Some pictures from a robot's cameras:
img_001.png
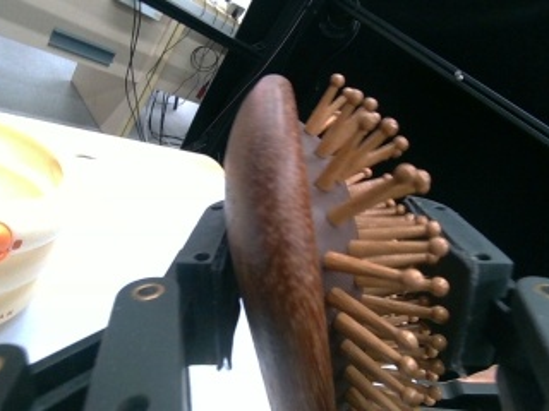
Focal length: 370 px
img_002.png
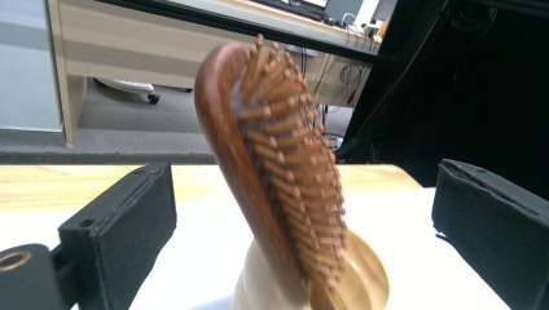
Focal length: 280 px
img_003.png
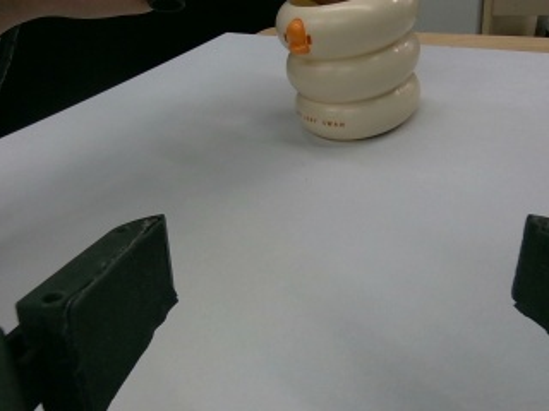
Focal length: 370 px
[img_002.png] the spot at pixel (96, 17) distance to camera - 1023mm
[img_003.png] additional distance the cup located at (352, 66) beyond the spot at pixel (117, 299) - 178mm
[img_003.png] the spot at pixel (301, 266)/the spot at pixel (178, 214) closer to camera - the spot at pixel (301, 266)
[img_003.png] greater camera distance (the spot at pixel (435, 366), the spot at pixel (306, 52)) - the spot at pixel (306, 52)
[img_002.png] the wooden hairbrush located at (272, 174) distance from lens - 101mm
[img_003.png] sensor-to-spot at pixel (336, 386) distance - 151mm
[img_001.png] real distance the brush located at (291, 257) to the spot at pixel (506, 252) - 1148mm
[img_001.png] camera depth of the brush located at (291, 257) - 64mm
